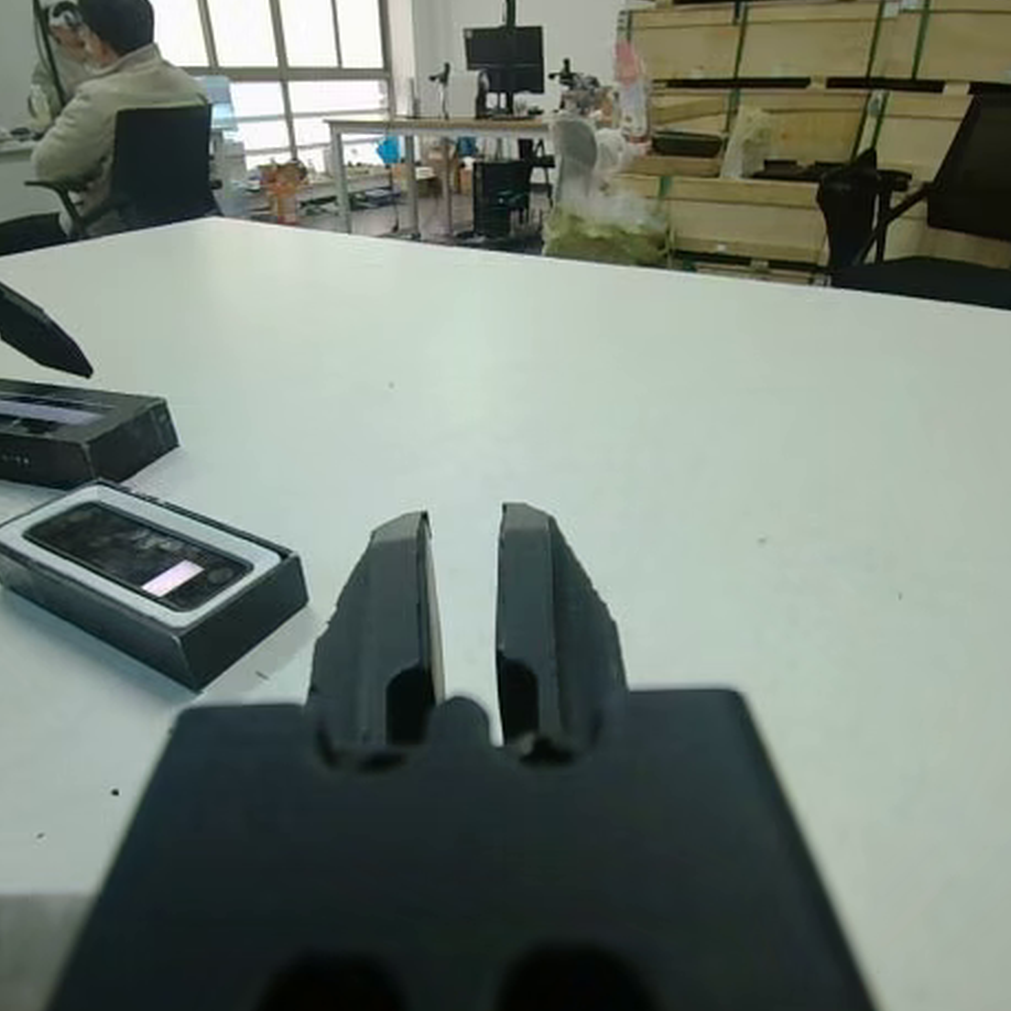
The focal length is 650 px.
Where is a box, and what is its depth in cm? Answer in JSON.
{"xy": [192, 648], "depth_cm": 18.8}
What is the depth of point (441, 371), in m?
0.420
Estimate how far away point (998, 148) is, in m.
1.701
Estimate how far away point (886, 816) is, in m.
0.157
